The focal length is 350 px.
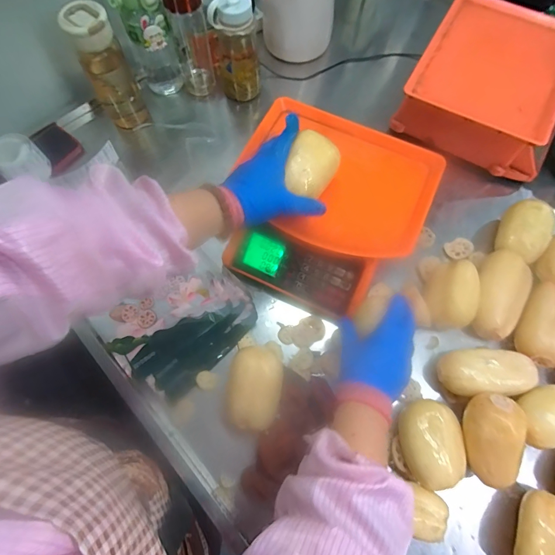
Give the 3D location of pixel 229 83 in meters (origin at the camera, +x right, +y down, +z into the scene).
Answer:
(-0.095, -0.384, 0.687)

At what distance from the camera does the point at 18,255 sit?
0.264 m

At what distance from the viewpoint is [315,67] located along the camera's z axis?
77.9 centimetres

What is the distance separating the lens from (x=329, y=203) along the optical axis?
0.499 metres

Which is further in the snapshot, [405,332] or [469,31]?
[469,31]

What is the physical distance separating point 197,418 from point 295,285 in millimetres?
250

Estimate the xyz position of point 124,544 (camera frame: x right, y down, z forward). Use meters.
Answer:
(-0.090, 0.158, 0.205)

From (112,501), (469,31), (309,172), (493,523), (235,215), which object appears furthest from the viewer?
(469,31)

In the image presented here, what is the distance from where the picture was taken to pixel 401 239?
0.488 meters

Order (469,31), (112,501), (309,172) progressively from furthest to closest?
(469,31) > (309,172) > (112,501)

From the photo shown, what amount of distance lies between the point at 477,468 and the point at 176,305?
1.593 feet

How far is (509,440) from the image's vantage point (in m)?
0.429

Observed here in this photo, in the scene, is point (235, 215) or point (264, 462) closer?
point (235, 215)

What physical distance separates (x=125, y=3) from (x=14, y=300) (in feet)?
1.825

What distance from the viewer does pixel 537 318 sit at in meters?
0.524

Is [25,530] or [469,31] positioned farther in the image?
[469,31]

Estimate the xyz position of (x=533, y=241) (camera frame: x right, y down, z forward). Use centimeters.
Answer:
(40.7, -5.7, 55.3)

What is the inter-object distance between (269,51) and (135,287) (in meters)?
0.663

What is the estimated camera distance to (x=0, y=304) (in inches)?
10.49

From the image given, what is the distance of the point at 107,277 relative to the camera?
13.16 inches

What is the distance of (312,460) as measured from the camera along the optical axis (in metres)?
0.335

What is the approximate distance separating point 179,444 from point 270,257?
0.308 meters

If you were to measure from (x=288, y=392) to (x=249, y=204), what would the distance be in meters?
0.271
